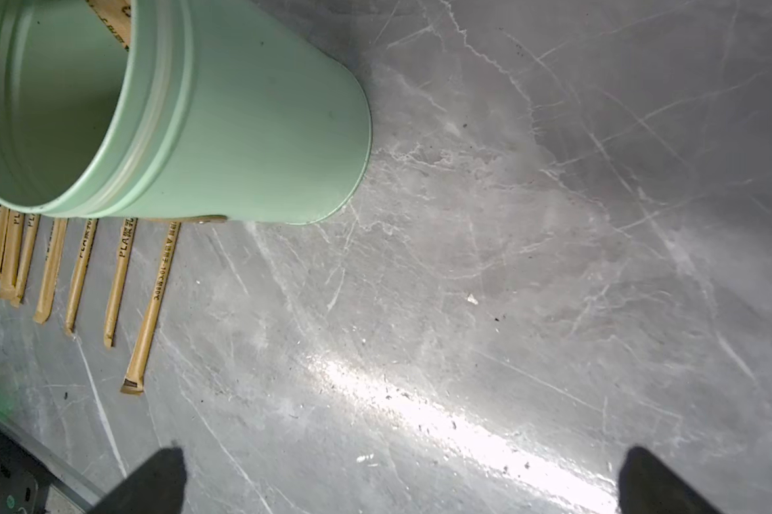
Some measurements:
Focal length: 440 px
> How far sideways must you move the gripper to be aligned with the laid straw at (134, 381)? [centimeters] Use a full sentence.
The off-center distance of the laid straw at (134, 381) from the gripper centerline is 19.8cm left.
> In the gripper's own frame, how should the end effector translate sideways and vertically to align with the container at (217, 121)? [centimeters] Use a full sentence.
To line the gripper up with the container at (217, 121) in its own frame, it should move 6.3cm left and 4.7cm up.
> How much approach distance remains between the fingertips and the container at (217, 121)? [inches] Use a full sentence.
In the pointing direction, the distance still to close between the jaws and the container at (217, 121) is 3.8in.
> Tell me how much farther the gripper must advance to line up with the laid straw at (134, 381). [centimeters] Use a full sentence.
The approach depth from the fingertips to the laid straw at (134, 381) is about 18.8cm.
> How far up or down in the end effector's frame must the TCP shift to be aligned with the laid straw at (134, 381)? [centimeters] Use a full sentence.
The up/down offset of the laid straw at (134, 381) from the tool axis, in the gripper's frame, is 16.6cm down.
